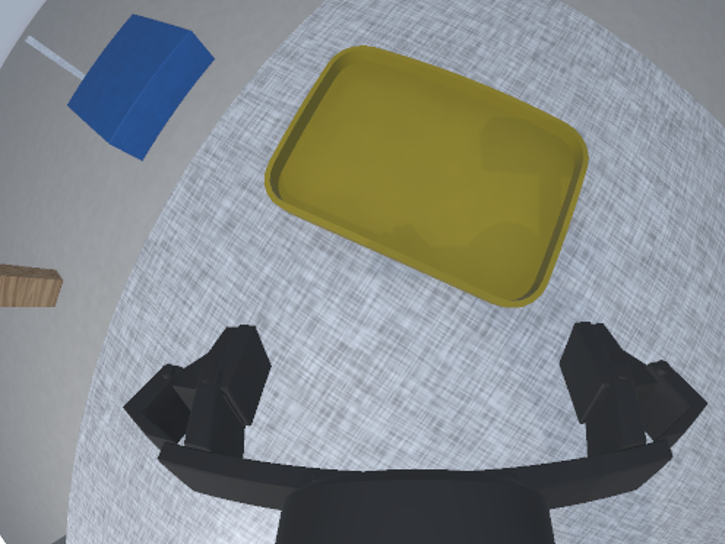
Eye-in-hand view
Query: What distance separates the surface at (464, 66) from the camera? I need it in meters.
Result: Roughly 0.289 m
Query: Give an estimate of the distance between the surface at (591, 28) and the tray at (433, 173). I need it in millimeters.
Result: Roughly 277 mm
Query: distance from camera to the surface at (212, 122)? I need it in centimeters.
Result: Roughly 120.8 cm
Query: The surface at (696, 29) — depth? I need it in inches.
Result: Roughly 36.2 in
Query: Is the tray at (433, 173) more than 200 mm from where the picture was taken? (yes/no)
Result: Yes
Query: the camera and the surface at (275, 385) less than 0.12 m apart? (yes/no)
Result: No
